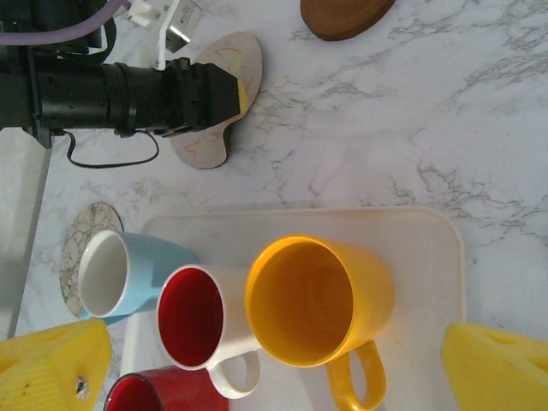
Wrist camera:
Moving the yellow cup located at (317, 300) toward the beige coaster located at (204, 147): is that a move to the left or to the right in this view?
Left.

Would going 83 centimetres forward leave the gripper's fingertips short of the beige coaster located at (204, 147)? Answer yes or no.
No.

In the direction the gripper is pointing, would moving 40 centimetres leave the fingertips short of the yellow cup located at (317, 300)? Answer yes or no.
No.

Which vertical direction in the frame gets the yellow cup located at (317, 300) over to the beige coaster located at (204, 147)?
Up.

